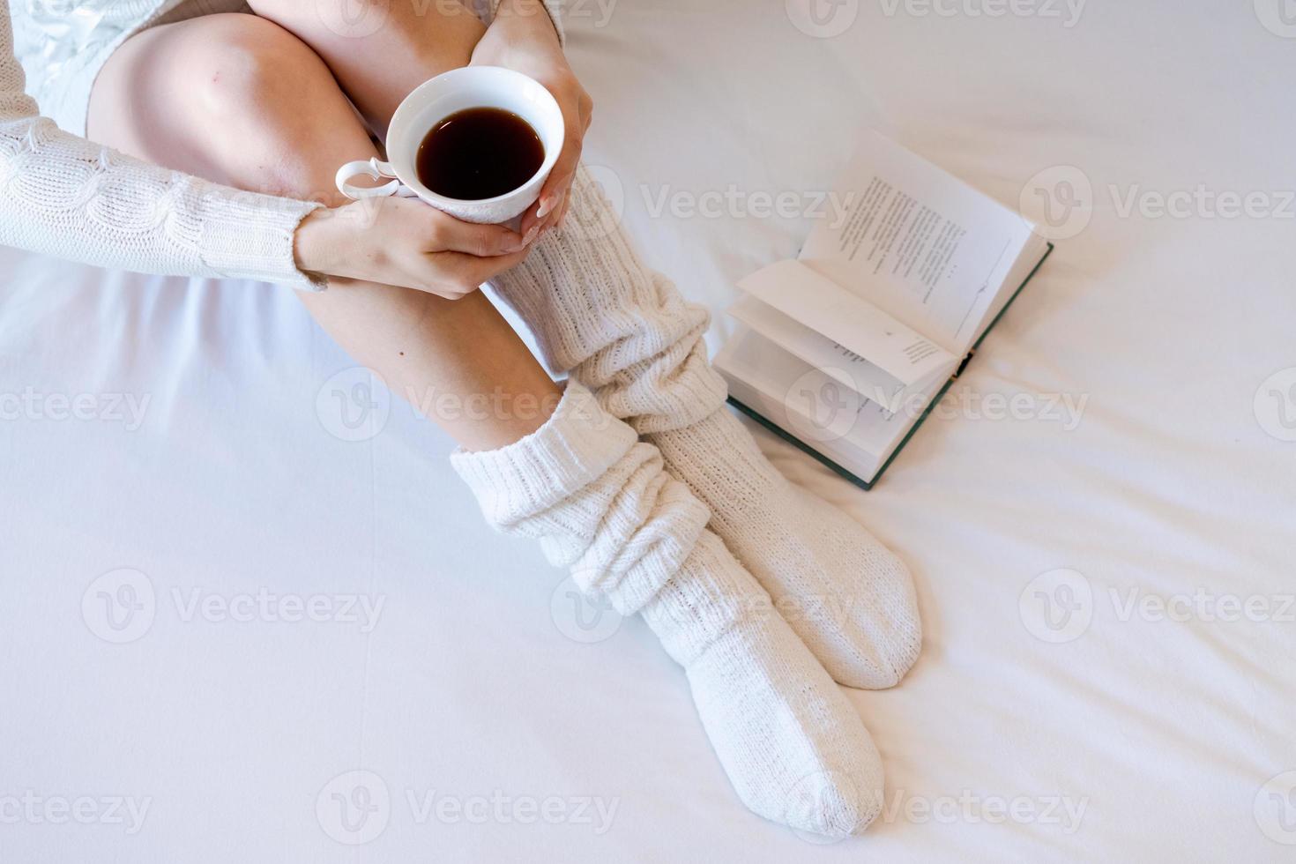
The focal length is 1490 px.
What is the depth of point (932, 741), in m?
0.95
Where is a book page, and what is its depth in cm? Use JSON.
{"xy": [917, 243], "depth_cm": 107.1}
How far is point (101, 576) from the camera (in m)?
0.98
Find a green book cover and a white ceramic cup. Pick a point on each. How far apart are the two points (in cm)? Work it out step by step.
Green book cover: at (920, 417), depth ≈ 105.4 cm
White ceramic cup: at (446, 105), depth ≈ 79.1 cm
Difference in the image plane ≈ 34.2 cm
Depth difference = 105.4 - 79.1 = 26.3 cm
Straight-line distance = √(difference in the image plane² + depth difference²) = √(34.2² + 26.3²) = 43.1 cm
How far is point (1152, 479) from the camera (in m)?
1.01
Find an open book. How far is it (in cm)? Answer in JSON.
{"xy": [876, 309], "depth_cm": 107.3}
